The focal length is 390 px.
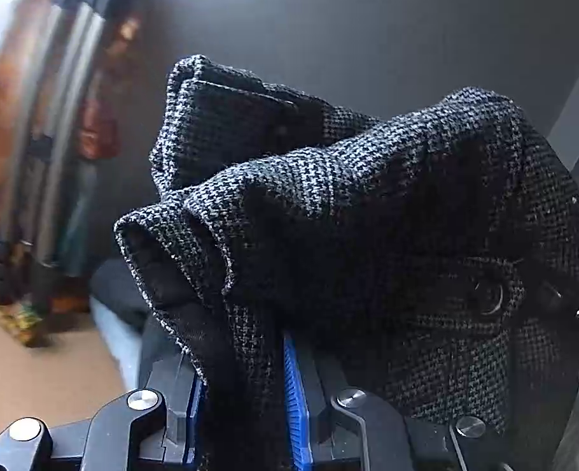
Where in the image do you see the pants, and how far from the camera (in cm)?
(350, 207), 10.0 cm

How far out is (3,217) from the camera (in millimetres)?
248

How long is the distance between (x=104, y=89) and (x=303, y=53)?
0.212 metres

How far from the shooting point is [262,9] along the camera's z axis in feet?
1.025

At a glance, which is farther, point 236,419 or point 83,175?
point 83,175

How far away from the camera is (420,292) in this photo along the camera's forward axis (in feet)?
0.406

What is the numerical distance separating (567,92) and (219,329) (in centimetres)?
112.4

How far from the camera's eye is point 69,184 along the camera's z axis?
0.250 meters

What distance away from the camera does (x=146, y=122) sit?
12.78 inches

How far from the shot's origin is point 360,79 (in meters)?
0.430

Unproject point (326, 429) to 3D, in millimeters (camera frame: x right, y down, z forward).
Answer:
(8, 40, 74)

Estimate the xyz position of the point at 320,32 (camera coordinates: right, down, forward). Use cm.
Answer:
(3.6, -20.6, 36.1)

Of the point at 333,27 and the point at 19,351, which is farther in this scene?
the point at 333,27

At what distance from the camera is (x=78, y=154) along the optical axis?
9.75 inches

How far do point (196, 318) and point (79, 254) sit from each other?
0.249 m

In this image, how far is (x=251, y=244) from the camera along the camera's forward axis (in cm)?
9.5

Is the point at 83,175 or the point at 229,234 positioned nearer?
the point at 229,234

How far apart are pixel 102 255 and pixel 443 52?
49.9 cm
